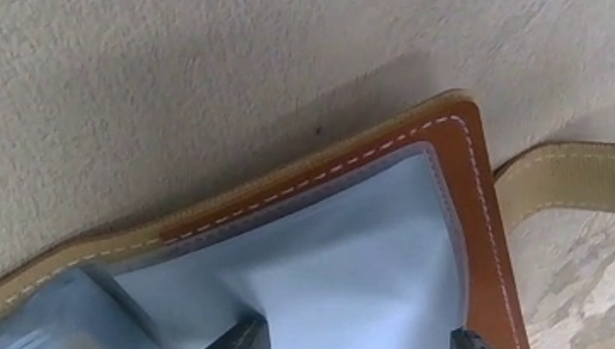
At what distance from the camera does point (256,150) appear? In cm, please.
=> approx. 13.5 cm
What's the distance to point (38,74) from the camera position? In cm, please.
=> approx. 11.2 cm
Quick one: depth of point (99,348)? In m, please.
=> approx. 0.137 m
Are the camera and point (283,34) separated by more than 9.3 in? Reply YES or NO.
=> NO
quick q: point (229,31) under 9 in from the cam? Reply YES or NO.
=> YES
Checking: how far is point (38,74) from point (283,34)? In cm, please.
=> approx. 3.8 cm
